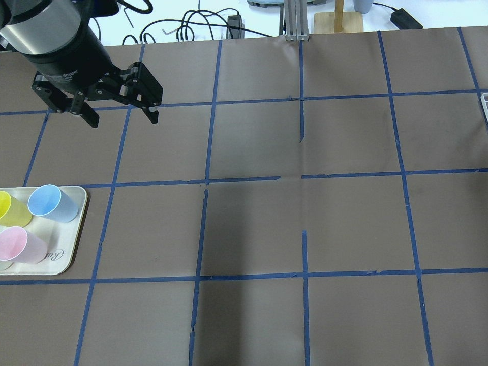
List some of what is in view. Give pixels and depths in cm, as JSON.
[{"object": "pink plastic cup", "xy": [14, 244], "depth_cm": 80.9}, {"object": "white serving tray", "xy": [61, 240], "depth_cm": 84.7}, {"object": "aluminium frame post", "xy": [296, 11], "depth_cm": 97.2}, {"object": "black power adapter", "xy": [401, 18], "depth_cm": 116.4}, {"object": "wooden mug tree stand", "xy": [338, 21], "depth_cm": 114.1}]
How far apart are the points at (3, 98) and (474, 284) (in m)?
1.355
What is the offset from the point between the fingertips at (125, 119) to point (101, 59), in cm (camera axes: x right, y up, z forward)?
3.1, 4.8, -12.2
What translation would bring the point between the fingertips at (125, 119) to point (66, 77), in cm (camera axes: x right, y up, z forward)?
0.2, 2.2, -14.1
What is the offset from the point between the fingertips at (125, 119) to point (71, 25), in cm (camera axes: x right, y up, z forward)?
2.7, 6.6, -17.3
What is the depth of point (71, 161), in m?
0.943
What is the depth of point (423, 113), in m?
0.943
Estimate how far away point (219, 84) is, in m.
1.021
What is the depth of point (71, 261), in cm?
82.1
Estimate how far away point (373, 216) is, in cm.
83.3
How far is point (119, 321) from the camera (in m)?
0.769
